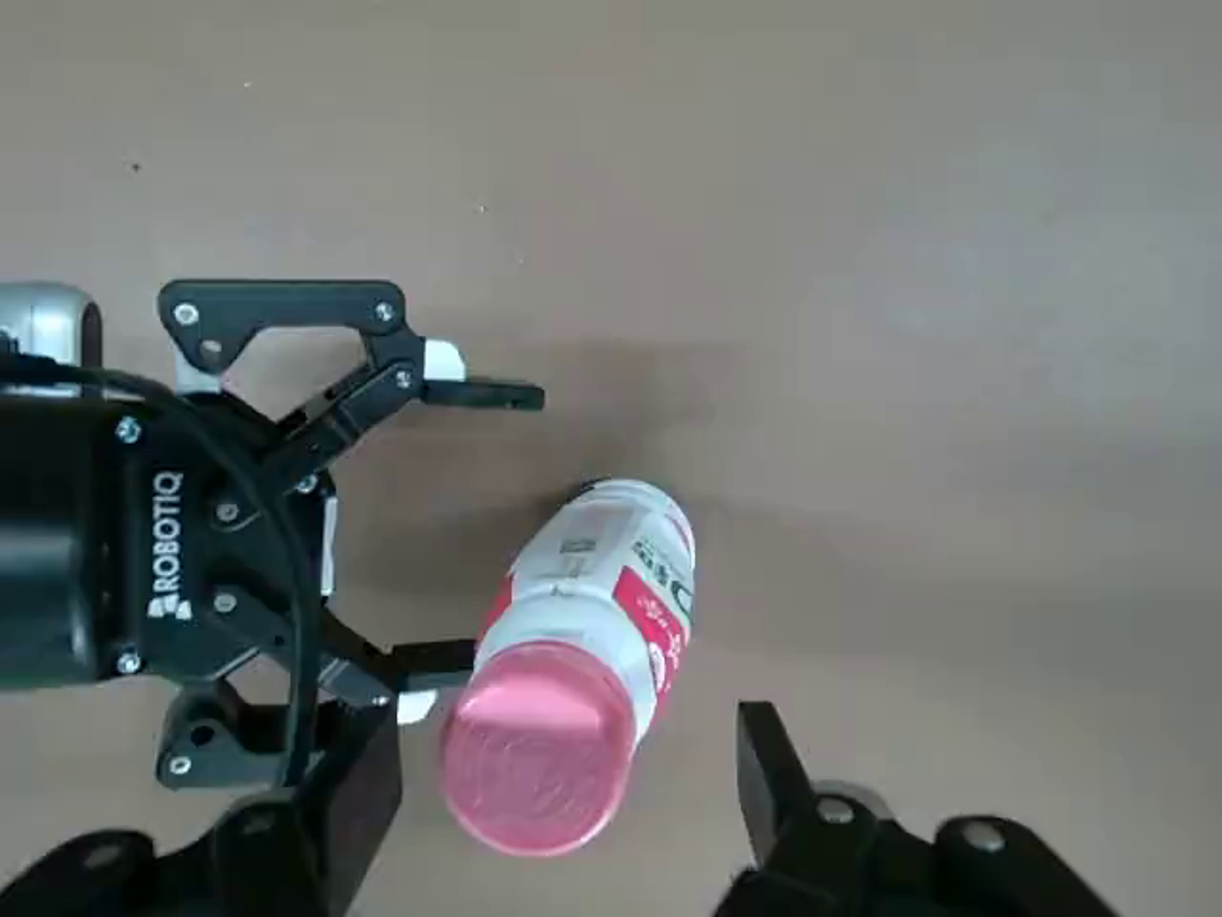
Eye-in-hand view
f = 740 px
The real-world width of the pink cap is close to 4 cm.
The distance between the camera and the pink cap comes out to 15 cm.
